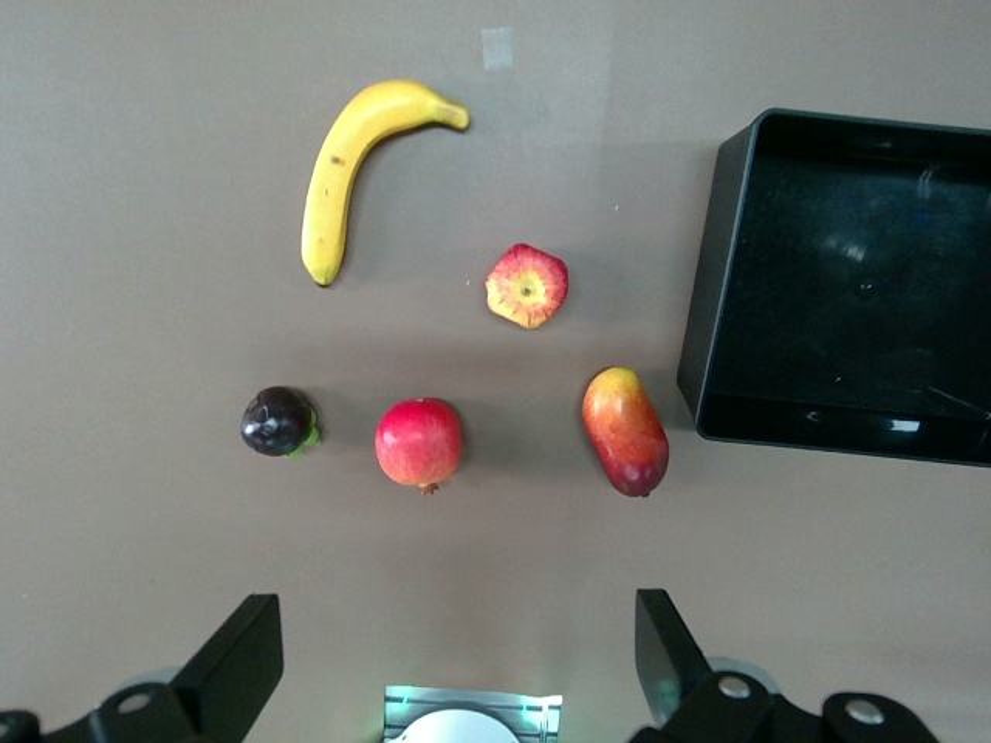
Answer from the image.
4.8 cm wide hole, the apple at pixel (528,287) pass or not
no

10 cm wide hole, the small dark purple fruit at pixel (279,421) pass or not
yes

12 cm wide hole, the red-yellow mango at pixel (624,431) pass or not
yes

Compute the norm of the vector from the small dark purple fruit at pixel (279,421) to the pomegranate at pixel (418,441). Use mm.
128

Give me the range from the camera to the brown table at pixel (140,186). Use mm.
518

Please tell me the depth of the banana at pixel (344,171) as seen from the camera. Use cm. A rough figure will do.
48

